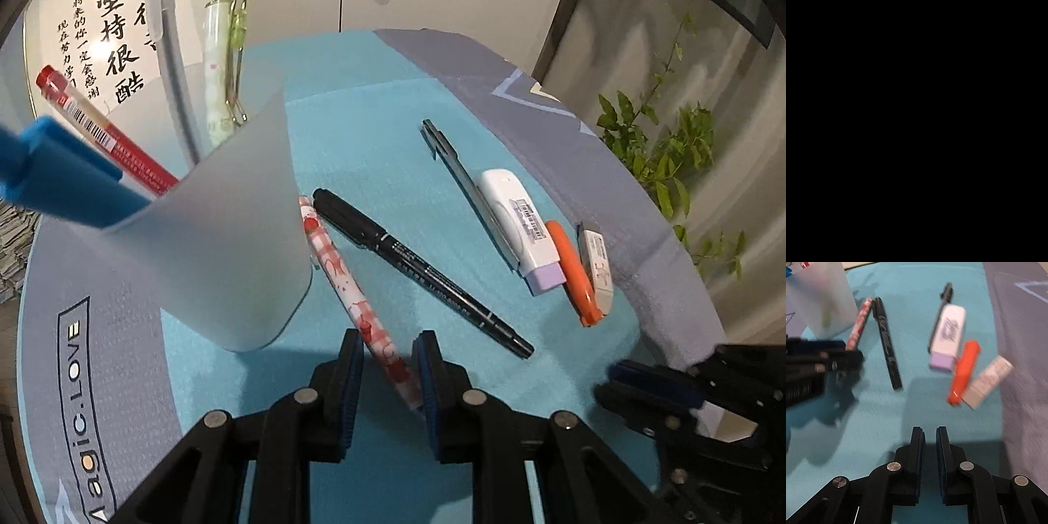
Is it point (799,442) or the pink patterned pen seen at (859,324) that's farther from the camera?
The pink patterned pen seen at (859,324).
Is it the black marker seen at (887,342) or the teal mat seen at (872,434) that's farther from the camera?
The black marker.
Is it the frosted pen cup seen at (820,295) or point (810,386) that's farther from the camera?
The frosted pen cup seen at (820,295).
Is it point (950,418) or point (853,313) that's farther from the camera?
Point (853,313).
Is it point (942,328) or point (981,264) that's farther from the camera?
Point (981,264).
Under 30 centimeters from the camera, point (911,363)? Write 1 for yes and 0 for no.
1
